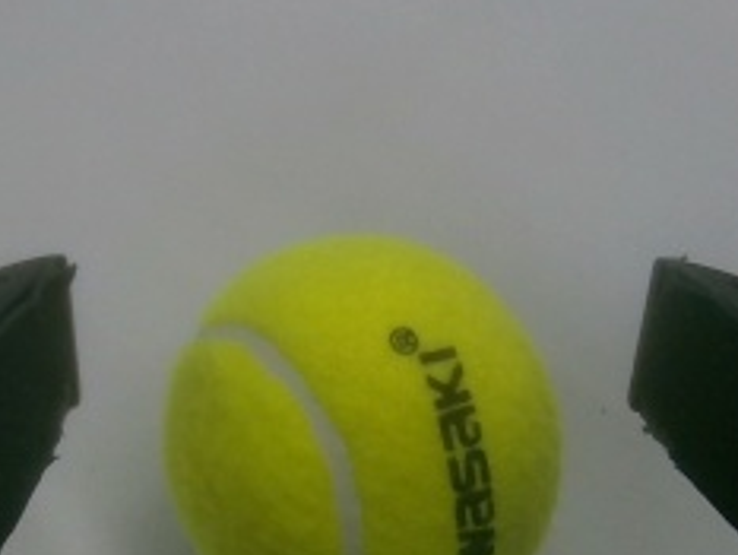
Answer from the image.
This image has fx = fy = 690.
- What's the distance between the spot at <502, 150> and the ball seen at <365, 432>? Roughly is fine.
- 14 centimeters
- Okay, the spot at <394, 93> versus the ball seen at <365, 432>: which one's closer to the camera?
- The ball seen at <365, 432>
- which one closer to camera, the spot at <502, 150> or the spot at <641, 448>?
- The spot at <641, 448>
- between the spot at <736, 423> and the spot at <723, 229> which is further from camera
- The spot at <723, 229>
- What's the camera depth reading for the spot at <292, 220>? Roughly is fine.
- 19 centimeters
